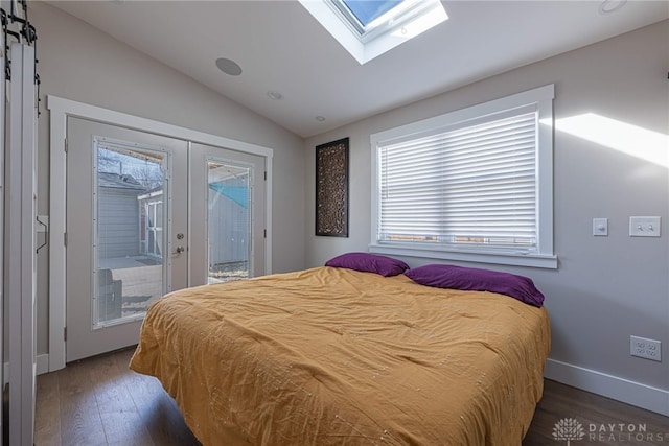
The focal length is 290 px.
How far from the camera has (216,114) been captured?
10.8 feet

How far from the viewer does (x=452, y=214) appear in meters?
2.68

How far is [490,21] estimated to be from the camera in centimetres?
191

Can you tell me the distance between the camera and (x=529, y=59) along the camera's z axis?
7.13 feet

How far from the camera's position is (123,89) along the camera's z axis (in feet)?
8.75

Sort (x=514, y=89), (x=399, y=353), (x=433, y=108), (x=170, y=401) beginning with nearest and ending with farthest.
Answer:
(x=399, y=353) → (x=170, y=401) → (x=514, y=89) → (x=433, y=108)

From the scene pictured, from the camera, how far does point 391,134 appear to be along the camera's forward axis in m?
3.09

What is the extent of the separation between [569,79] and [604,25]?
0.33 meters

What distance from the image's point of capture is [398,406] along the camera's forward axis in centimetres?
78

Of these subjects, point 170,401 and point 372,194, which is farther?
point 372,194

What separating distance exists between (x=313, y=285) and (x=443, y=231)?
1.37 metres

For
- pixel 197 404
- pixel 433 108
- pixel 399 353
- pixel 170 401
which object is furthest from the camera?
pixel 433 108

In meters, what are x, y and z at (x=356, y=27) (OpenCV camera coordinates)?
(0.19, -1.66, 2.44)

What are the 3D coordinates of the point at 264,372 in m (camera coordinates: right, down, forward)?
(-0.24, 0.53, 1.01)

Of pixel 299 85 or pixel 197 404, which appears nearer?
pixel 197 404

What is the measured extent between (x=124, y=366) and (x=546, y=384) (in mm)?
3276

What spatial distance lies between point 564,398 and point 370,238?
6.71ft

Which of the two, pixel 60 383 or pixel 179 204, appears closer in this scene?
pixel 60 383

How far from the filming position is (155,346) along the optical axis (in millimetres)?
1726

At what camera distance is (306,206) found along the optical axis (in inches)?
165

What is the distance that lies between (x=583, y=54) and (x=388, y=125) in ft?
5.34

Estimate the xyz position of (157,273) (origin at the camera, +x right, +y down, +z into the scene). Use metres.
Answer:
(-1.78, 0.50, 2.88)

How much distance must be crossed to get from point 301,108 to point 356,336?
2848mm
